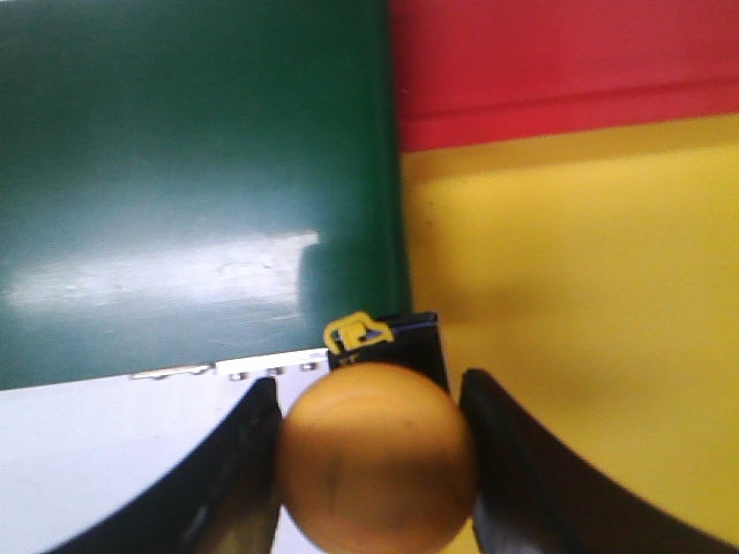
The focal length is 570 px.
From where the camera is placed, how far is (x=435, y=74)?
0.288 meters

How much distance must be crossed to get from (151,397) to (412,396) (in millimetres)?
227

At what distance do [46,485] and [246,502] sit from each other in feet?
0.857

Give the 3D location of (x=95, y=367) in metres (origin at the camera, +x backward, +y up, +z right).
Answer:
(-0.219, -0.040, -0.103)

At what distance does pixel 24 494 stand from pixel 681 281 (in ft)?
1.146

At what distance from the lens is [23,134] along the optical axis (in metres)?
0.219

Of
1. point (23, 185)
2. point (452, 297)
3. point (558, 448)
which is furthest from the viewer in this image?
point (452, 297)

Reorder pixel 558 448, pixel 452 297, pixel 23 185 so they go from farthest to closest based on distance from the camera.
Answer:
1. pixel 452 297
2. pixel 23 185
3. pixel 558 448

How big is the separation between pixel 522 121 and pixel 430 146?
0.044 metres

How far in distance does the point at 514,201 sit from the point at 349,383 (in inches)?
8.23

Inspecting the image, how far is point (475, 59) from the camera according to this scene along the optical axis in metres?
0.288

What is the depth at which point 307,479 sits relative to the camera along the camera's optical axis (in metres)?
0.094

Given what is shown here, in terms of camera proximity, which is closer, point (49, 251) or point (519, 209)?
point (49, 251)

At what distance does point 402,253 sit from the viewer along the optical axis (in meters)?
0.227

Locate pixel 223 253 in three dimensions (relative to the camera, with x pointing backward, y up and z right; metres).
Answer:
(-0.221, 0.004, -0.055)

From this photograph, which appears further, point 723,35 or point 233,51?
point 723,35

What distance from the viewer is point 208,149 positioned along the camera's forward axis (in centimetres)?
22.1

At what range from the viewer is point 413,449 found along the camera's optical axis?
9.5 centimetres

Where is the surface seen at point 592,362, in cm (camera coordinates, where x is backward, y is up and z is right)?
(-29.1, -5.0, 11.5)

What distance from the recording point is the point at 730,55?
0.292 meters

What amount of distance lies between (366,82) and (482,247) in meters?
0.108

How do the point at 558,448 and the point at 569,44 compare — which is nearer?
the point at 558,448

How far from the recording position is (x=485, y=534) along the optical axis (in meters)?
0.098
